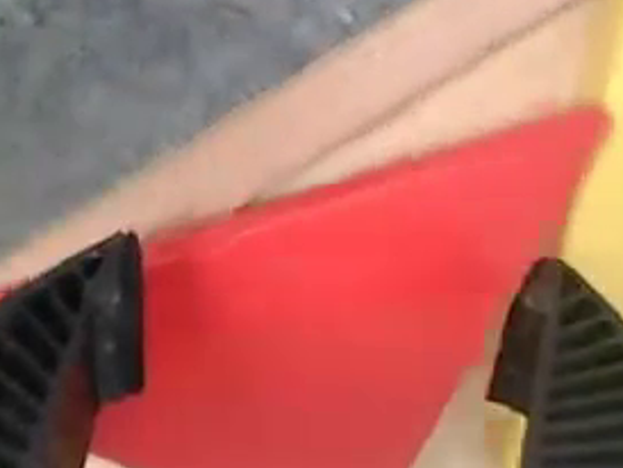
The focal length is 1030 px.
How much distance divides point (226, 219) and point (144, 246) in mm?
11

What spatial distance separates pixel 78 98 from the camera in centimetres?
13.5

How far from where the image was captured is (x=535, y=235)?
0.14 m

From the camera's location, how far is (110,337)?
11.2 cm

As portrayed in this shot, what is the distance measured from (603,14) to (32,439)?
9.6cm

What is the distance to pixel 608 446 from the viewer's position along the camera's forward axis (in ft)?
0.32

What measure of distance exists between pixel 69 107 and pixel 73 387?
45mm

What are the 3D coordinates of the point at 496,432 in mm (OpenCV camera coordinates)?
(25, 27, 155)

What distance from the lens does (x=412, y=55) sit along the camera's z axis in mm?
137

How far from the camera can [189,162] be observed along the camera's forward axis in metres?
0.13

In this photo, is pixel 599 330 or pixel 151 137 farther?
pixel 151 137

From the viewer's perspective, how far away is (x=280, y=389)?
140 mm

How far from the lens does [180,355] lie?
13.6 centimetres

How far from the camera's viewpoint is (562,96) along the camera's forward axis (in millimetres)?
147

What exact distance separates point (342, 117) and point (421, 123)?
13 millimetres

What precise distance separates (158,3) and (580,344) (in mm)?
67

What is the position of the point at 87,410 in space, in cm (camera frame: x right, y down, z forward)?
(-2.4, 1.9, 11.1)

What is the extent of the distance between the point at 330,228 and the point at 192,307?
0.02 metres

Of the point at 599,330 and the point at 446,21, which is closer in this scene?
the point at 599,330

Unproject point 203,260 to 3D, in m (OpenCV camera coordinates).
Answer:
(-0.014, 0.003, 0.133)
